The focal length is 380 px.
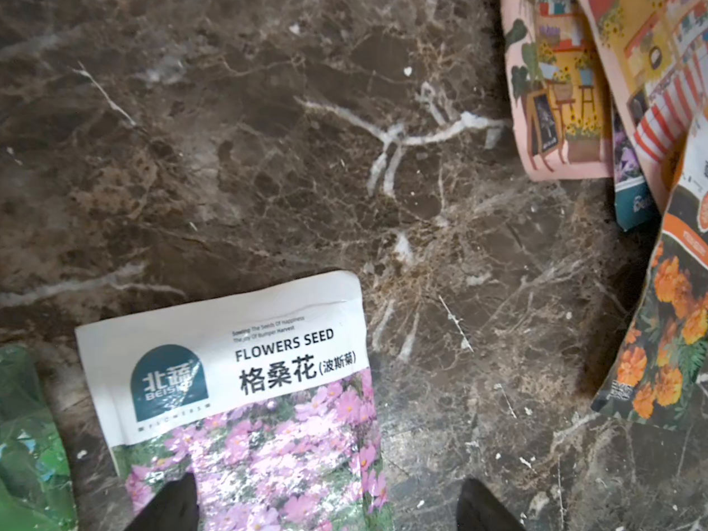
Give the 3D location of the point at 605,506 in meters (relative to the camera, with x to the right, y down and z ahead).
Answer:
(0.157, 0.143, 0.243)

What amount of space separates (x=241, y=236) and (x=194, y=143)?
1.49 inches

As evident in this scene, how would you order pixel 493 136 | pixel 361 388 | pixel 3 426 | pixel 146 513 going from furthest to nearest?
pixel 493 136, pixel 361 388, pixel 3 426, pixel 146 513

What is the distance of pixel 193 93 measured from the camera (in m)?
0.14

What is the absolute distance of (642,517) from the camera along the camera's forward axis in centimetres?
25.9

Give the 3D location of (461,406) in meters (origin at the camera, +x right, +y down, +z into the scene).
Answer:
(0.054, 0.069, 0.196)

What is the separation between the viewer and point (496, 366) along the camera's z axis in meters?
0.20

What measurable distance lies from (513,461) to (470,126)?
6.66 inches

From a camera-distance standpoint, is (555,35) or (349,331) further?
(555,35)

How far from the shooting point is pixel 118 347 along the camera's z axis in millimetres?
126

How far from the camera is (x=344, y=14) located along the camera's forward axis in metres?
0.17

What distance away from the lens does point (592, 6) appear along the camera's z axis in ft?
0.66

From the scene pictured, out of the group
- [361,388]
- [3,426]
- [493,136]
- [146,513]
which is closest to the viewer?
[146,513]

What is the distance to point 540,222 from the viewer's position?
217 mm

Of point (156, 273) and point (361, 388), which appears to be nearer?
point (156, 273)

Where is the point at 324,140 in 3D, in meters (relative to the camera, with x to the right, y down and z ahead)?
(-0.014, -0.050, 0.167)

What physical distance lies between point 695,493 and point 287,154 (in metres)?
0.36

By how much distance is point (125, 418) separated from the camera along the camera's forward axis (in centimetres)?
12.5

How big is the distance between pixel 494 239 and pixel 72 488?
0.701 ft

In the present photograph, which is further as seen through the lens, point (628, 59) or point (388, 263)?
point (628, 59)

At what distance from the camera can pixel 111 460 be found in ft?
0.43

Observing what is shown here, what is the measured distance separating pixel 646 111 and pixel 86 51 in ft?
0.90

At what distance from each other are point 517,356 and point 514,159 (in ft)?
0.32
